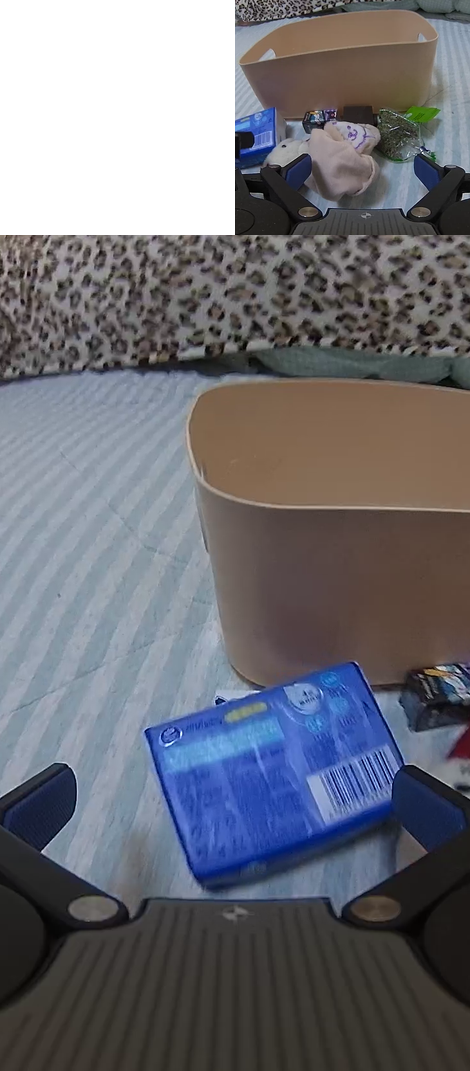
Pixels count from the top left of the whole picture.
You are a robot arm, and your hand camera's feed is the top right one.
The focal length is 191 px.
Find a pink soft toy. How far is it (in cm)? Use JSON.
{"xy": [344, 161], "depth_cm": 15.6}
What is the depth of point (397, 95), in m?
0.259
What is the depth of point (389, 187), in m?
0.206
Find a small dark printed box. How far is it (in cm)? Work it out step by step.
Position in the image: (320, 120)
Opposite edges: (302, 125), (337, 111)
Apparent span = √((337 - 302)² + (125 - 111)²) = 38 px
Physical span ≈ 5.4 cm
Distance from the camera = focal length · physical span / apparent span = 191 · 5.4 / 38 = 27.1 cm
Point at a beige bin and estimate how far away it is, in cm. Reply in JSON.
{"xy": [339, 76], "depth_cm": 23.3}
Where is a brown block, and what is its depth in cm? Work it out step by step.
Position in the image: (358, 114)
Opposite edges: (343, 112), (373, 116)
Apparent span = √((373 - 343)² + (116 - 112)²) = 30 px
Physical span ≈ 4.1 cm
Distance from the camera = focal length · physical span / apparent span = 191 · 4.1 / 30 = 26.1 cm
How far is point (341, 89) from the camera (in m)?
0.247
